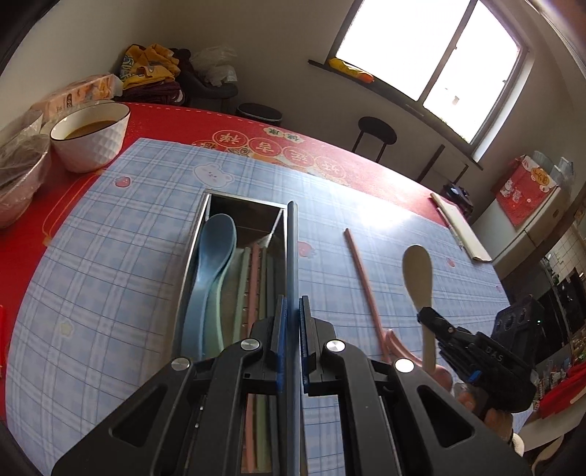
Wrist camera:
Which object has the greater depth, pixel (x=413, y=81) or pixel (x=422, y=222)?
Pixel (x=413, y=81) is the farther one.

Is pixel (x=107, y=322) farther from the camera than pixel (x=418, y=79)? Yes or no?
no

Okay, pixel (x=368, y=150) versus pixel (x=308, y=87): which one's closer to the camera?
Pixel (x=308, y=87) is nearer.

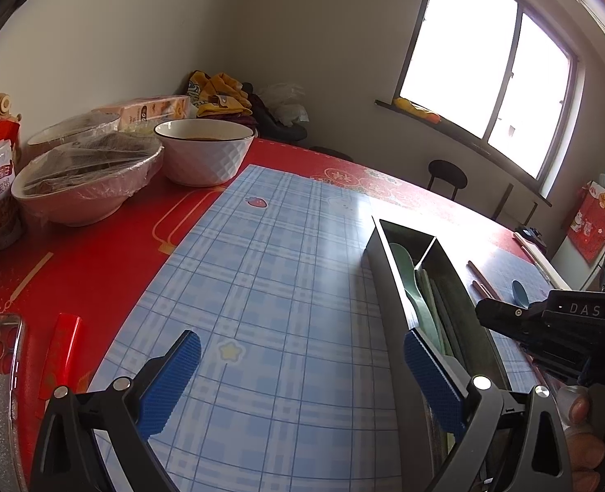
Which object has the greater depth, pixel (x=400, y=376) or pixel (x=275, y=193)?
Pixel (x=275, y=193) is the farther one.

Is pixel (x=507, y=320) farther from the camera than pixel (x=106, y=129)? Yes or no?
no

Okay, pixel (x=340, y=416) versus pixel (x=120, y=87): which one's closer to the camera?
Pixel (x=340, y=416) is nearer.

